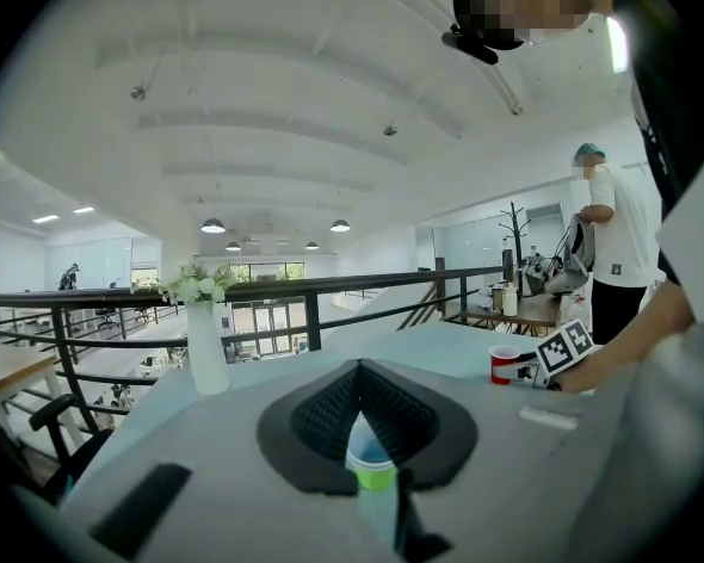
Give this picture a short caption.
Gripper at a table in a bright, open building
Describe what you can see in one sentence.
A gripper is over a light blue table holding a vase of flowers and some cups, beside a dark railing in a bright white room where people are standing at the right.
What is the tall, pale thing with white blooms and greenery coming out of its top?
A vase of flowers
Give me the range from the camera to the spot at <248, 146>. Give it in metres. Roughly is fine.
~2.9m
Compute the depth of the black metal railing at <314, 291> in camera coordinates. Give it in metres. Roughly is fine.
~0.8m
